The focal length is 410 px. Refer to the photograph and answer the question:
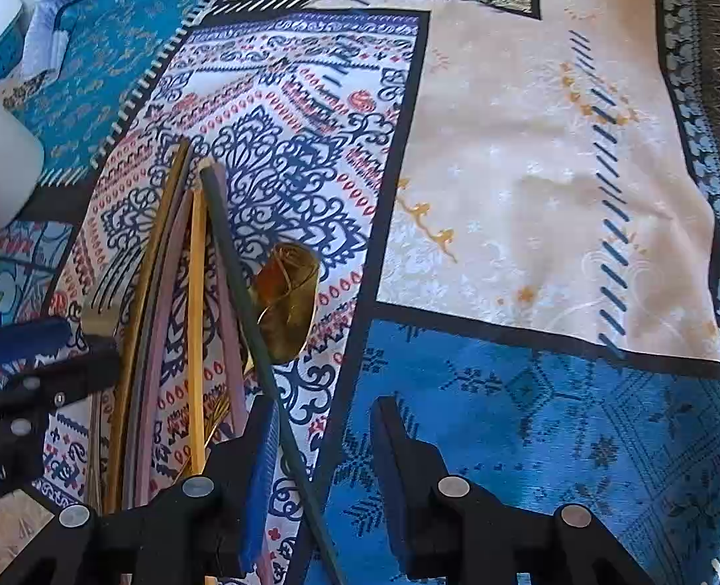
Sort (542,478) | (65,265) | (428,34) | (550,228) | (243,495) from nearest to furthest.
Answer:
(243,495)
(542,478)
(550,228)
(65,265)
(428,34)

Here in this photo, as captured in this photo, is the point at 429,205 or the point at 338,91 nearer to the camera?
the point at 429,205

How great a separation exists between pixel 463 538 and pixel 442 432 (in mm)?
79

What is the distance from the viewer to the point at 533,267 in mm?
156

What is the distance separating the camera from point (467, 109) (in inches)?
7.28

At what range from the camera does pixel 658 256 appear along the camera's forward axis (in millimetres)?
148

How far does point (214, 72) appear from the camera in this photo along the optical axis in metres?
0.218

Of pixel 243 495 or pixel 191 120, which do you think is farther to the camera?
pixel 191 120

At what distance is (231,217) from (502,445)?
15.1 centimetres

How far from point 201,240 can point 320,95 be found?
100 millimetres

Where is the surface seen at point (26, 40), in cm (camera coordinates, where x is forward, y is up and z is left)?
(23.7, 25.5, 31.3)

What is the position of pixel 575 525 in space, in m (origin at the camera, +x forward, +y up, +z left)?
(0.062, -0.044, -0.044)

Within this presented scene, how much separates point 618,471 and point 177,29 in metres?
0.384

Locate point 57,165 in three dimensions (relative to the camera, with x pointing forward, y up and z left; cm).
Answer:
(21.5, 9.1, 20.4)

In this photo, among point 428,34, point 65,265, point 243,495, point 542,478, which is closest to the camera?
point 243,495

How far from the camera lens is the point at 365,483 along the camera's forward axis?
0.137 m

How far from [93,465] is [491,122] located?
25.0cm

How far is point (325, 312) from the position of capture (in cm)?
15.9

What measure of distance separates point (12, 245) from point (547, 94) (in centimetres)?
33.9

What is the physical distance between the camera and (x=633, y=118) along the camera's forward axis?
0.577ft

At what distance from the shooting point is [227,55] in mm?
219

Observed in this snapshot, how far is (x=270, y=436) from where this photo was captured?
0.318 ft

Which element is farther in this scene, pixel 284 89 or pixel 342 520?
pixel 284 89
